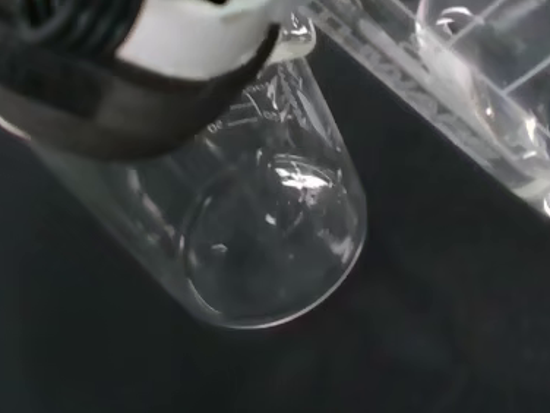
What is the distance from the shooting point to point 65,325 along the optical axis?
0.277 m

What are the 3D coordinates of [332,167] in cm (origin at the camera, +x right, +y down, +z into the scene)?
(1.8, -1.2, 27.6)

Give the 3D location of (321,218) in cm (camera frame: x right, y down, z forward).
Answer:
(1.4, 0.4, 26.8)

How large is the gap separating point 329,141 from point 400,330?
68 millimetres

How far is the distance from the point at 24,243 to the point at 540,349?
0.552 ft

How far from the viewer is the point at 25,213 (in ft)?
1.008

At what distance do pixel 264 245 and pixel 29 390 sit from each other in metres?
0.080

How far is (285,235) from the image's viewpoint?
0.880 feet

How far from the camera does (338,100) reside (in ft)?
0.959

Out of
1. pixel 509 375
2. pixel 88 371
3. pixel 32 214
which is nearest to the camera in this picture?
pixel 509 375

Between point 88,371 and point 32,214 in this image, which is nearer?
point 88,371

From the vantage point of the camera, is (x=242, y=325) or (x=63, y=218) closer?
(x=242, y=325)

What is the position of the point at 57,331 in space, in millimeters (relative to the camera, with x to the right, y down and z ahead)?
(-65, 38, 277)

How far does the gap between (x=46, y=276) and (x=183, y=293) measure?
0.163 feet

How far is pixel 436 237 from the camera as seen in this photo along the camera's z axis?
25.4cm

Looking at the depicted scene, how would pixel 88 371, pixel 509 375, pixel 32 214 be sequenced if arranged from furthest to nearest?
1. pixel 32 214
2. pixel 88 371
3. pixel 509 375

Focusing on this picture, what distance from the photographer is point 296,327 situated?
253mm

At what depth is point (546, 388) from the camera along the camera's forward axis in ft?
0.730

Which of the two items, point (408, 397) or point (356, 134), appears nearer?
point (408, 397)

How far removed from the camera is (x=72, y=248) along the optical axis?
292mm

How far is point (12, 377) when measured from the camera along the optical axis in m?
0.273

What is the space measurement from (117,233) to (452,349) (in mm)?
115
